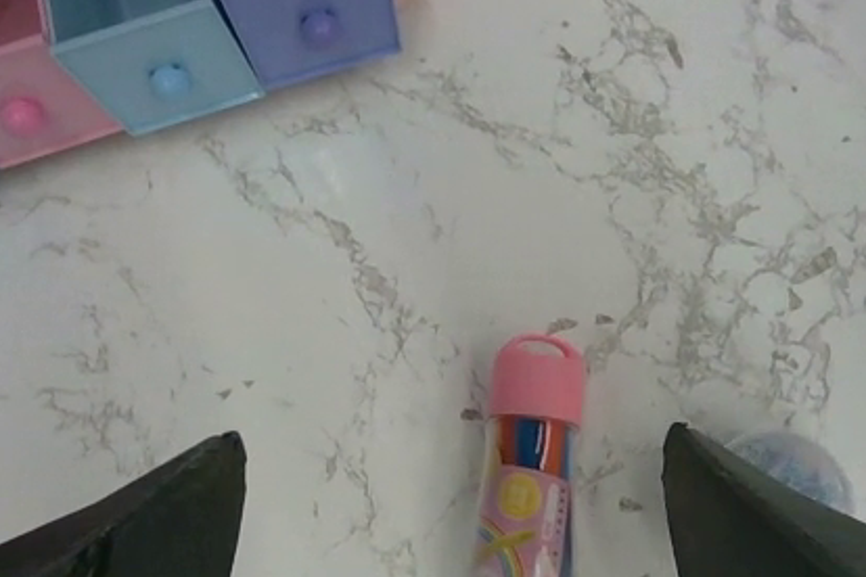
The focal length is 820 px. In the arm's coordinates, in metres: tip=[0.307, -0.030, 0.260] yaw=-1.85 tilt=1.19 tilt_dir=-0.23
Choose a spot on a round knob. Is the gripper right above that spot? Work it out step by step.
Round knob: pixel (21, 116)
Where the gripper would land: (514, 541)
Gap right in the image ≈ -0.223 m
Gap up in the image ≈ 0.194 m
Image right, in the arm's axes = (cos(yaw), sin(yaw)) = (cos(-1.85), sin(-1.85)) = (-0.276, -0.961)
Image up, in the arm's axes = (-sin(yaw), cos(yaw)) = (0.961, -0.276)
Move = gap right × image right + gap up × image up = -0.223 × (-0.276, -0.961) + 0.194 × (0.961, -0.276) = (0.248, 0.161) m
New position = tip + move = (0.307, -0.030) + (0.248, 0.161) = (0.555, 0.131) m
Distance to move = √(0.248² + 0.161²) = 0.296 m
Lined up (within 0.02 m)? 0.296 ≥ 0.02, so no
